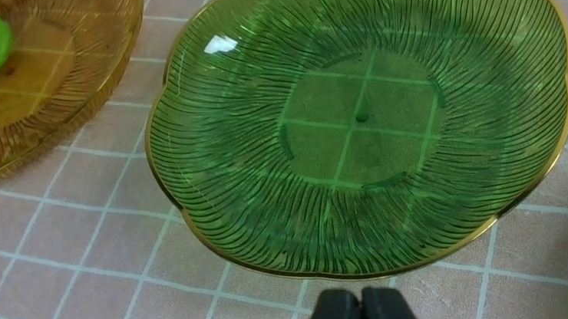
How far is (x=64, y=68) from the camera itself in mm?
511

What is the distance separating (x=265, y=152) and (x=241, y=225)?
56mm

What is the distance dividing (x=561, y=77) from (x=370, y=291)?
0.294 metres

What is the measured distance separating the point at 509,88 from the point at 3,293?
1.065 feet

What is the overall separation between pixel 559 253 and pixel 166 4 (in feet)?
1.088

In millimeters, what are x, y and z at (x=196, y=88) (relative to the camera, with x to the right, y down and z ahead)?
(-55, -45, 443)

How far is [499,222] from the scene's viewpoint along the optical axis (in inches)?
14.39

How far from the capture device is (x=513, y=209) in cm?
36.7

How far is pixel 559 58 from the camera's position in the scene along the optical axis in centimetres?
37.1

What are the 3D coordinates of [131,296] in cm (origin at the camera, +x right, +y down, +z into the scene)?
(-8.6, 7.8, 40.4)

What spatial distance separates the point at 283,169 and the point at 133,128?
0.115m

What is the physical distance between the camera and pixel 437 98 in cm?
41.7

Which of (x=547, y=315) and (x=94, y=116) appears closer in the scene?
(x=547, y=315)

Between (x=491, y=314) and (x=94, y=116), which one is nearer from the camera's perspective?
(x=491, y=314)

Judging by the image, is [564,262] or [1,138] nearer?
[564,262]

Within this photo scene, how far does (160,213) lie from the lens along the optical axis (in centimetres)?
42.9

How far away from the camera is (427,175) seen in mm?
391

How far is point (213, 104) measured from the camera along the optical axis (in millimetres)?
445

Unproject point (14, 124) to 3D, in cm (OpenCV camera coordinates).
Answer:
(-18.4, -2.4, 49.5)

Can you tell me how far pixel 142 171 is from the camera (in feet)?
1.478

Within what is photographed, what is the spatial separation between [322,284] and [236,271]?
51 millimetres
